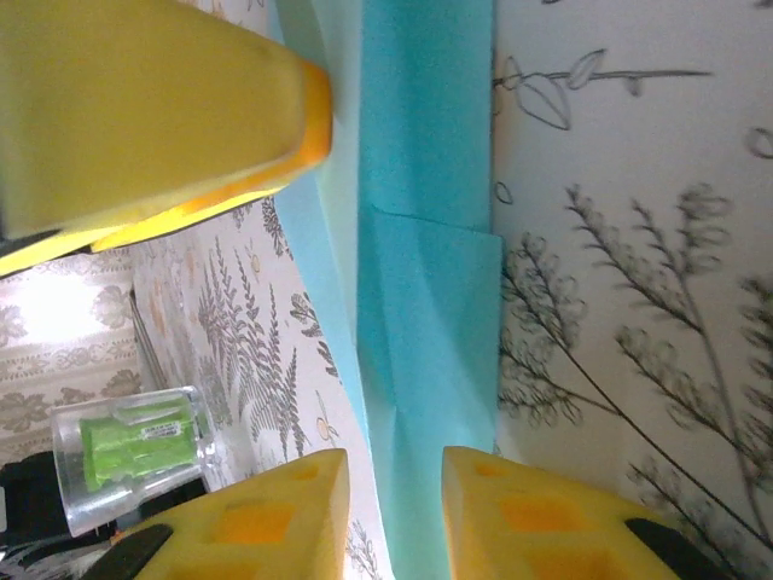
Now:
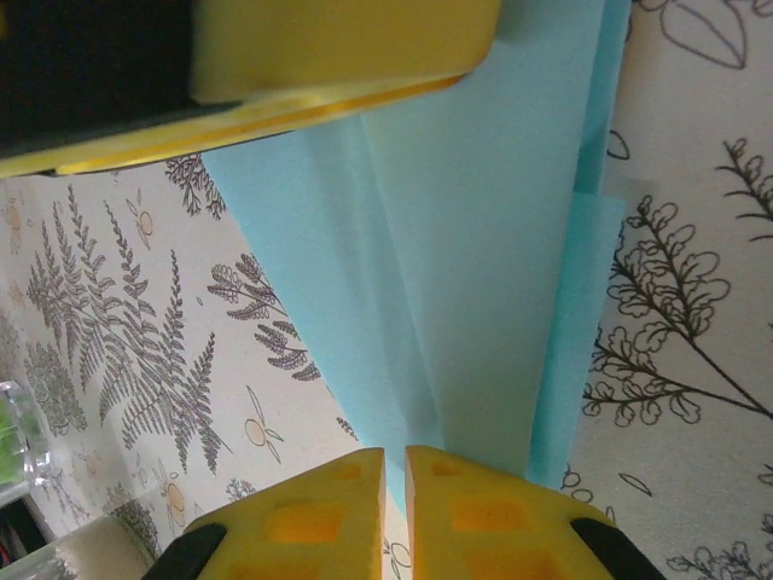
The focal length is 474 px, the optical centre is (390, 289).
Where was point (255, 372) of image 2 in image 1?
[319, 379]
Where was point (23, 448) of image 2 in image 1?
[197, 438]
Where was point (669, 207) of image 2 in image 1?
[540, 241]
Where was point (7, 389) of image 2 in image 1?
[190, 392]
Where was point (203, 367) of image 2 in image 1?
[291, 375]
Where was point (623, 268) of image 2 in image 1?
[519, 292]
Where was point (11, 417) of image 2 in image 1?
[190, 413]
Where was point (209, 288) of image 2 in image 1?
[291, 312]
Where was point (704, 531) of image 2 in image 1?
hidden
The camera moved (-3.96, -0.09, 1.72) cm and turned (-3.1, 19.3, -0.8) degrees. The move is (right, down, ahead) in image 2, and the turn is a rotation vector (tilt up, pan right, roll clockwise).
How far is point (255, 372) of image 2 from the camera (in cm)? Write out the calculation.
In image 1: (319, 379)
Lens distortion: small
Without the rotation = (319, 379) rotated by (3.1, -19.3, 0.8) degrees = (140, 359)
Disparity in x = 140 - 255 = -115 px
Pixels from centre = 140 - 390 = -250 px
Depth = (focal length * move right - pixels from centre * move ahead) / disparity = (474 * (-3.96) - (-250) * 1.72) / (-115) = (-1877.04 - (-430)) / (-115) = -1447.04 / (-115) = 12.6 cm
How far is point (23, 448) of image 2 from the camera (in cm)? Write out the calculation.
In image 1: (197, 438)
Lens distortion: small
Without the rotation = (197, 438) rotated by (3.1, -19.3, 0.8) degrees = (-25, 437)
Disparity in x = -25 - 23 = -48 px
Pixels from centre = -25 - 390 = -415 px
Depth = (focal length * move right - pixels from centre * move ahead) / disparity = (474 * (-3.96) - (-415) * 1.72) / (-48) = (-1877.04 - (-713.8)) / (-48) = -1163.24 / (-48) = 24.2 cm
